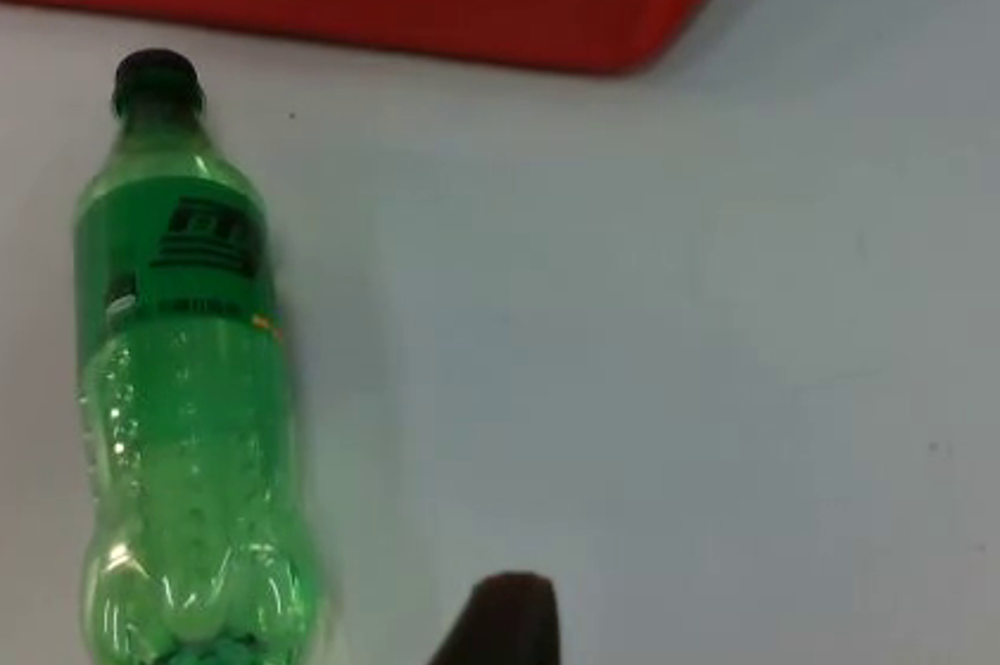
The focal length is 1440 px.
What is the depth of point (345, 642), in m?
0.42
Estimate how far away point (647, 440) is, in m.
0.47
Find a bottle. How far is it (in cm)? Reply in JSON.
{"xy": [200, 590], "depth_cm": 38.5}
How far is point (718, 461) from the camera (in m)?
0.46
